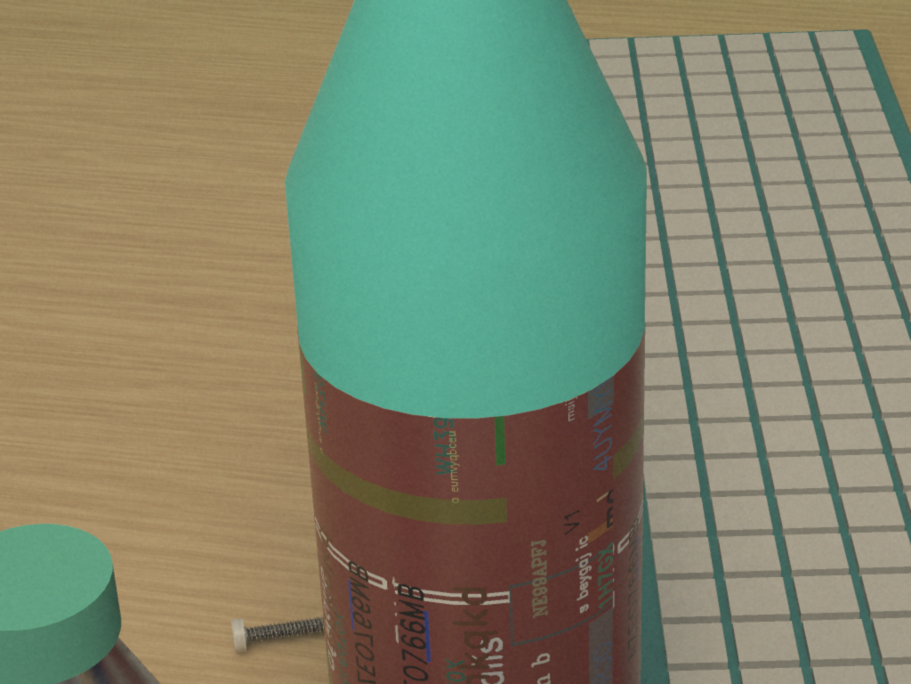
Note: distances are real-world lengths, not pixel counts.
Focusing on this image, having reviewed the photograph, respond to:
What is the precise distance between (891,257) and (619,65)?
18.2 centimetres

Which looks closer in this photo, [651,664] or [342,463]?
[342,463]

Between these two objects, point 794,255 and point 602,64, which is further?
point 602,64

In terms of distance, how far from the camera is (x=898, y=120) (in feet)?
2.749

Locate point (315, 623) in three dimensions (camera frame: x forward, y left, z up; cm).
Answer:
(61.0, 4.0, -8.0)

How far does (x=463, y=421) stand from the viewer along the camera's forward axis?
43.7 cm

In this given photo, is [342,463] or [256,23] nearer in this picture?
[342,463]

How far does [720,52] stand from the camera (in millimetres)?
890

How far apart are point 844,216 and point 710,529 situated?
0.617 feet

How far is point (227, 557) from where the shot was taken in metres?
0.648

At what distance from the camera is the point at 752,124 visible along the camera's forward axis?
2.734ft

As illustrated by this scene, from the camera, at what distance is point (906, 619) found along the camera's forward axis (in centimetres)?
58.2

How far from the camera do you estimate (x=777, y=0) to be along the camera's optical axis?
0.980m

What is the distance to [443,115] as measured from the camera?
1.355 ft

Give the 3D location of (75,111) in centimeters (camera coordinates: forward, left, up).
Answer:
(90.9, 16.1, 9.8)

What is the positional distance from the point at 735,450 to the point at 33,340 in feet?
0.848

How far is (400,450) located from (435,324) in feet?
0.109
